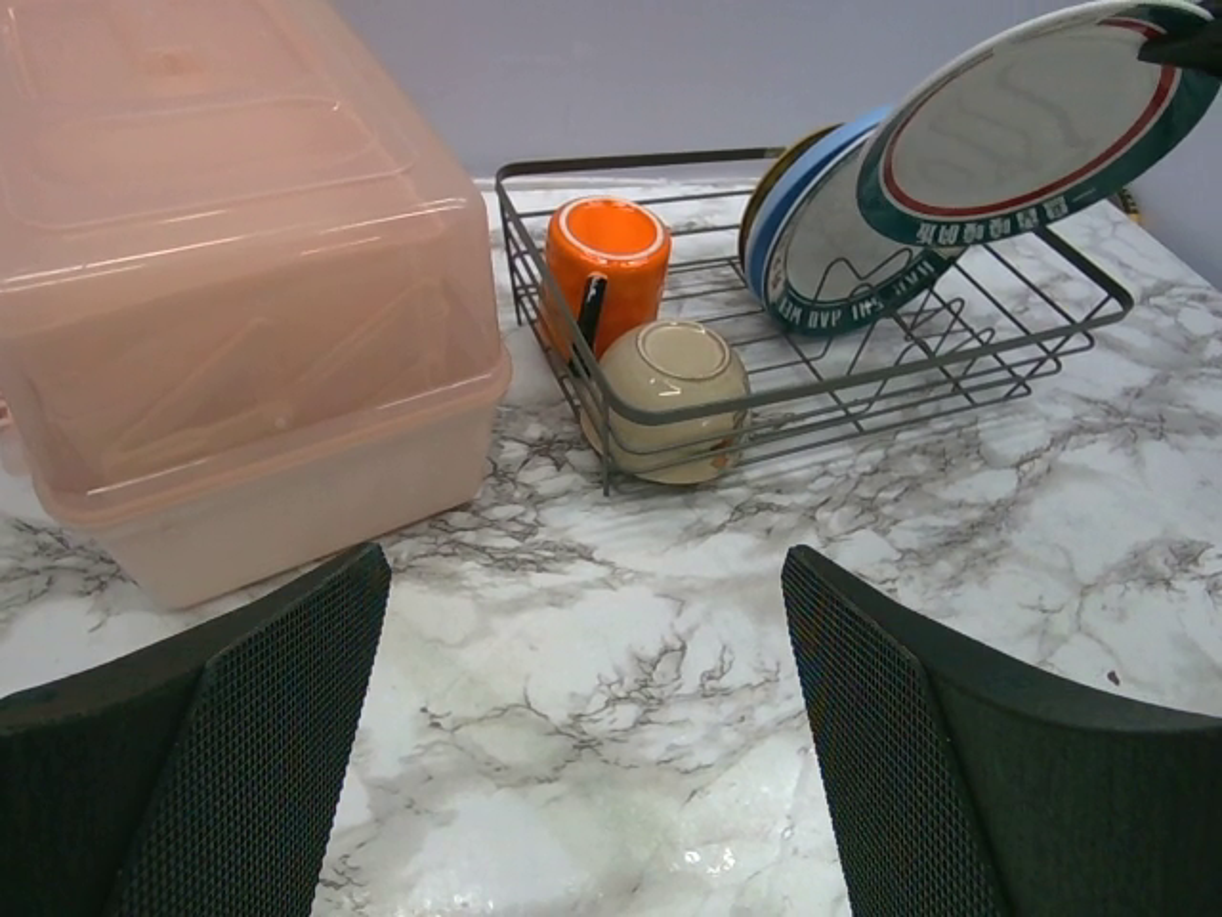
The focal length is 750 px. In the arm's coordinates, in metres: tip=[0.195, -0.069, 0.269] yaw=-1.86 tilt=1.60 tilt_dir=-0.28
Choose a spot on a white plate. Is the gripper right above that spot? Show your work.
White plate: at (1051, 115)
Spot straight below the gripper: (537, 876)
Offset right in the image ≈ 0.255 m
Offset up in the image ≈ 0.339 m
Image right, in the arm's axes = (cos(yaw), sin(yaw)) = (cos(-1.86), sin(-1.86)) = (-0.285, -0.958)
Image up, in the arm's axes = (-sin(yaw), cos(yaw)) = (0.958, -0.285)
Move = offset right × image right + offset up × image up = 0.255 × (-0.285, -0.958) + 0.339 × (0.958, -0.285) = (0.252, -0.341) m
Target = tip + move = (0.195, -0.069) + (0.252, -0.341) = (0.447, -0.410) m
Distance to move = √(0.252² + (-0.341)²) = 0.424 m
Lined up (within 0.02 m)? 0.424 ≥ 0.02, so no
